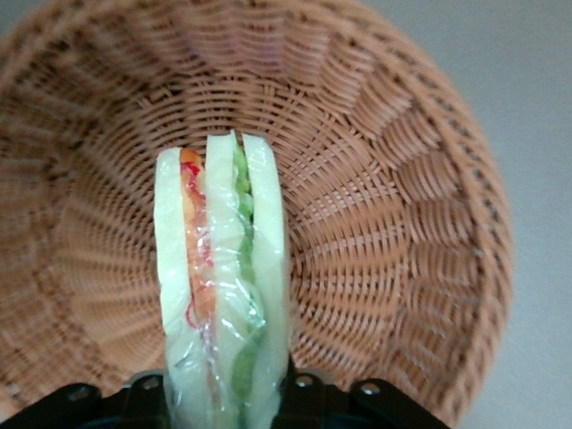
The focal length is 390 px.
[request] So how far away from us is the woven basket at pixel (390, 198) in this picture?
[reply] Roughly 21.4 centimeters.
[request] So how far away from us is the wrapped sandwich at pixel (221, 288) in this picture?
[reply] Roughly 12.7 centimeters.
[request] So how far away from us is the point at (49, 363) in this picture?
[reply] Roughly 23.5 centimeters.
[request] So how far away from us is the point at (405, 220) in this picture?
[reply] Roughly 21.5 centimeters.
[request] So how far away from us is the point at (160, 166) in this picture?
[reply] Roughly 14.6 centimeters.
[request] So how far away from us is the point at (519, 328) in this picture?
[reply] Roughly 23.5 centimeters.
